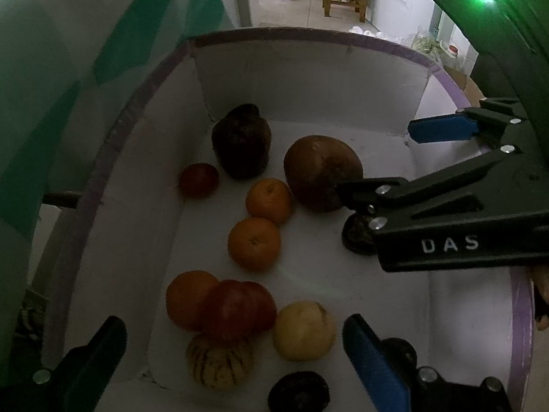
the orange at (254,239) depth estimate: 206 mm.
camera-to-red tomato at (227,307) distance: 164 mm.
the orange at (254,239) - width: 41 mm.
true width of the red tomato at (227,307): 35 mm.
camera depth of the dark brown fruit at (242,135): 223 mm.
